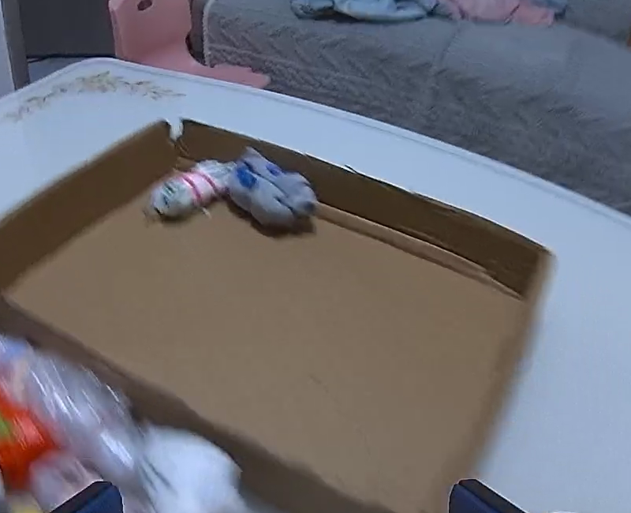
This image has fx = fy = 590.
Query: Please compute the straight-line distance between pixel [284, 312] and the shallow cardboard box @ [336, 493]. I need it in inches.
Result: Roughly 6 inches.
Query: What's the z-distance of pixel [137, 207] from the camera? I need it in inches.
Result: Roughly 17 inches.
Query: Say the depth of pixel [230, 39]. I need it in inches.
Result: Roughly 52 inches.
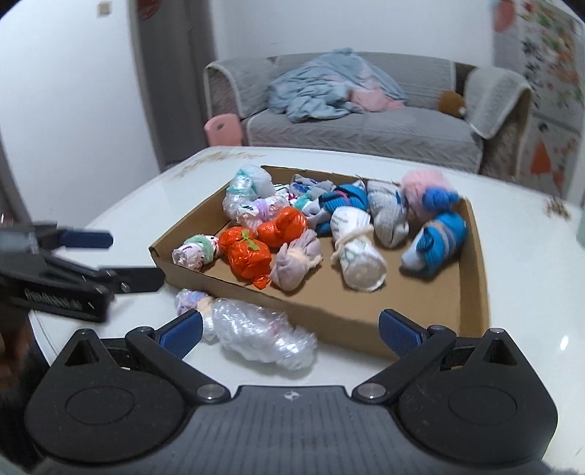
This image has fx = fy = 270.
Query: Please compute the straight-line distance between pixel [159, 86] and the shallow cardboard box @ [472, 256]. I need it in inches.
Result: Roughly 93 inches.
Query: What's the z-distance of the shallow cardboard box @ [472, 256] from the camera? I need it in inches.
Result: Roughly 9 inches.
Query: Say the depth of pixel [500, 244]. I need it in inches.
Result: Roughly 11 inches.
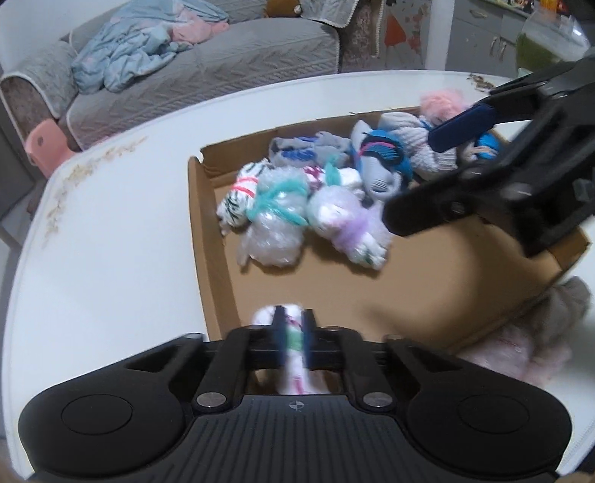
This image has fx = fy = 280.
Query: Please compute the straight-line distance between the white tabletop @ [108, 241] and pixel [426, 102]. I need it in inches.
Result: Roughly 14 inches.
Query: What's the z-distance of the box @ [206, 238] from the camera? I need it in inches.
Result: Roughly 7 inches.
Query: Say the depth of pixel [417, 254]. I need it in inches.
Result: Roughly 8 inches.
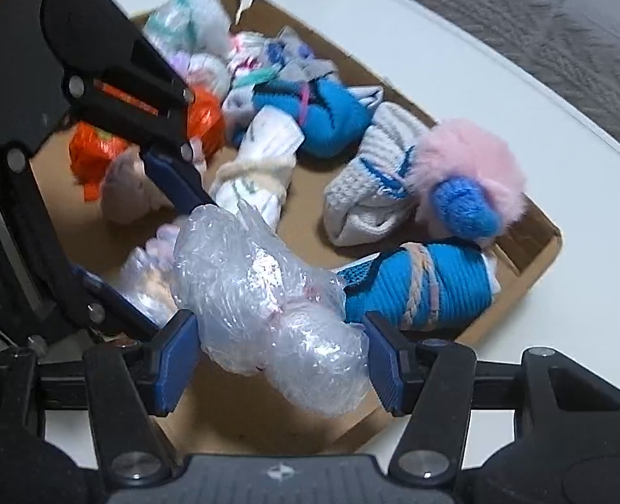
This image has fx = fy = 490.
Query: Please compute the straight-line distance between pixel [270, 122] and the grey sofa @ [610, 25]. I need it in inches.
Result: Roughly 39 inches.
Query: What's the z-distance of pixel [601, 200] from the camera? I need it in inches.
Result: Roughly 13 inches.
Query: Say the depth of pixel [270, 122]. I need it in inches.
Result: Roughly 10 inches.
